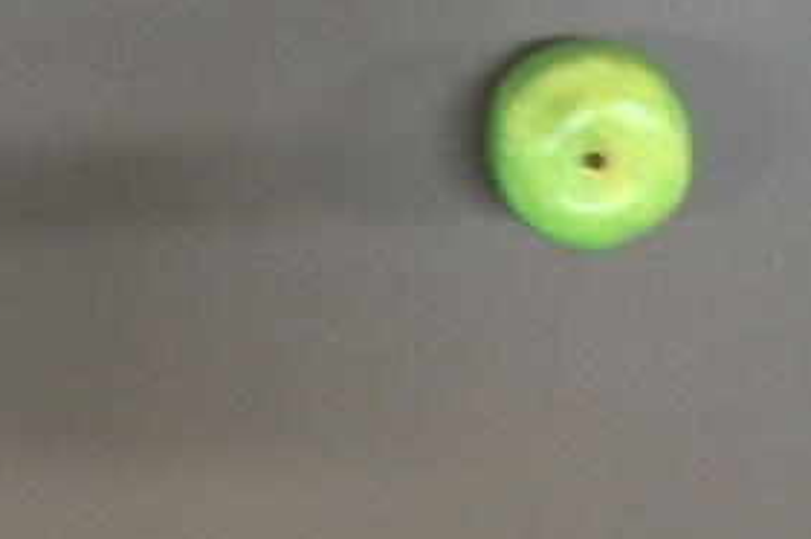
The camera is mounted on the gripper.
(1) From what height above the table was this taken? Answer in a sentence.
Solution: The lens's height over the table is 470 mm.
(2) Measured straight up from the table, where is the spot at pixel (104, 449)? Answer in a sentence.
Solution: Measured up from the table, the spot at pixel (104, 449) is at 0 mm.
